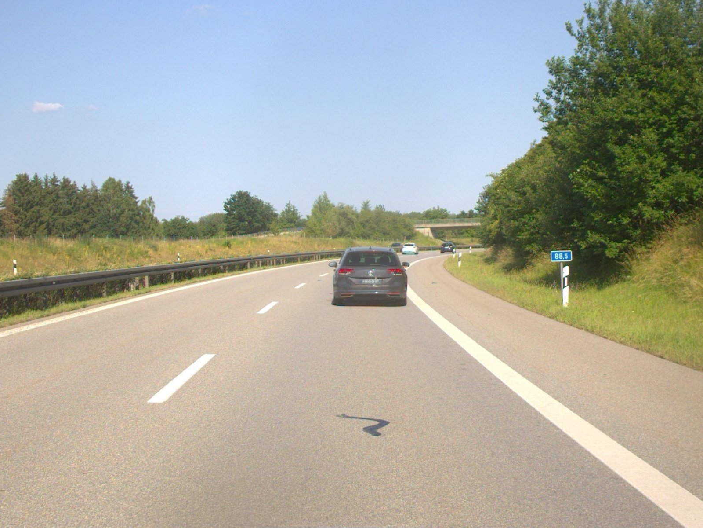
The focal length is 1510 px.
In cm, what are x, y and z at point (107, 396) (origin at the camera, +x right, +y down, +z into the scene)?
(-234, 126, 1439)

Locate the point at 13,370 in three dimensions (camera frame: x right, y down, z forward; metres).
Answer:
(-3.86, 1.20, 17.18)

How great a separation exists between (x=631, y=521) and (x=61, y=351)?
1278cm

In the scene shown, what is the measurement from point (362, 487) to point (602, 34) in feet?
132

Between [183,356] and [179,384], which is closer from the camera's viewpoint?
[179,384]

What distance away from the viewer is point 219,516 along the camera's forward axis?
27.4ft

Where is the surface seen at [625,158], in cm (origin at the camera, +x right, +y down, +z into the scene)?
(846, -323, 4646)

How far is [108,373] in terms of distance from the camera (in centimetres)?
1683

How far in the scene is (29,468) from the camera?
32.2 ft

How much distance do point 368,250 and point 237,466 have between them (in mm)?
24337

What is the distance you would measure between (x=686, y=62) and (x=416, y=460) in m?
38.9

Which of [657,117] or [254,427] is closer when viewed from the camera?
[254,427]

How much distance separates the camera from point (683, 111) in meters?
45.2

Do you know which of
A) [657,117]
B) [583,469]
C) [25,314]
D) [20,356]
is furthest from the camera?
[657,117]

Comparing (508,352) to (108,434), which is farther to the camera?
(508,352)

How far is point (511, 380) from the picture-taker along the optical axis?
643 inches

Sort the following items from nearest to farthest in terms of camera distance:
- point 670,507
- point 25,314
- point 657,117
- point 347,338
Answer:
point 670,507
point 347,338
point 25,314
point 657,117

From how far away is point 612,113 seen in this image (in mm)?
46486

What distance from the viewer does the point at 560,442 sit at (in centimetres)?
1137

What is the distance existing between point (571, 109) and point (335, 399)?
37149mm

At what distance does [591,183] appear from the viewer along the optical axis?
159ft

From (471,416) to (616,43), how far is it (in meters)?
35.2

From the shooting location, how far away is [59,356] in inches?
748
